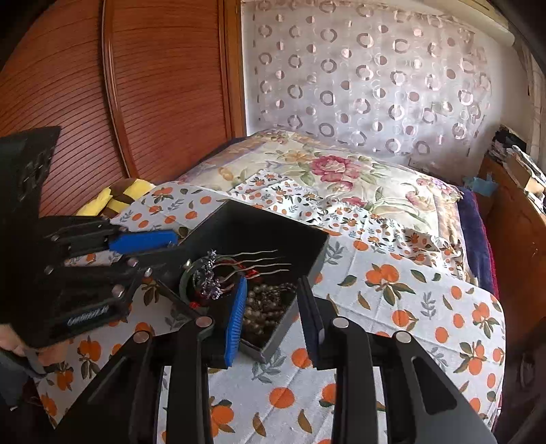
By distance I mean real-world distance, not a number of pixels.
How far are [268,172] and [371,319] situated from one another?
34.14 inches

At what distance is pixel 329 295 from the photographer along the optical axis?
0.694 ft

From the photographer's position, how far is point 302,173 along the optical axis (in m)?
0.968

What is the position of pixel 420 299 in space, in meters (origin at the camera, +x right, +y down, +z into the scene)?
(0.175, 0.081, 0.192)

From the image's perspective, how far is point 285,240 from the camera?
223 mm

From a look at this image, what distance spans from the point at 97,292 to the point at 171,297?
10.3cm

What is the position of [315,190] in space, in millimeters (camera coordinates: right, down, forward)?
(183, -171, 869)

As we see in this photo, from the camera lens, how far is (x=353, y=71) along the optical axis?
4.334 ft

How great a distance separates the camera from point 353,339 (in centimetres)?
6.5

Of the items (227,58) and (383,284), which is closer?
(383,284)

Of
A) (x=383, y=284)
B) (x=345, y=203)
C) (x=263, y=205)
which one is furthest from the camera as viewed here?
(x=345, y=203)

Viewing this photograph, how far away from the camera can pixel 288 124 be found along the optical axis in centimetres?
195.3

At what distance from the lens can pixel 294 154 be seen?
1.114 metres

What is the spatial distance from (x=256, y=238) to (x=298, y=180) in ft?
2.396

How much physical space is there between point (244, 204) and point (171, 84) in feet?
3.037

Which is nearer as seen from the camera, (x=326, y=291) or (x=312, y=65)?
(x=326, y=291)

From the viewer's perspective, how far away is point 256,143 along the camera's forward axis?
1156 mm

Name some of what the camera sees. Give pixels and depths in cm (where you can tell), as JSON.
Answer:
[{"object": "wooden wardrobe", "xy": [136, 102], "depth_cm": 61.2}, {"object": "box", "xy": [317, 252]}, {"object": "beads", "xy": [269, 303], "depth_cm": 18.6}]
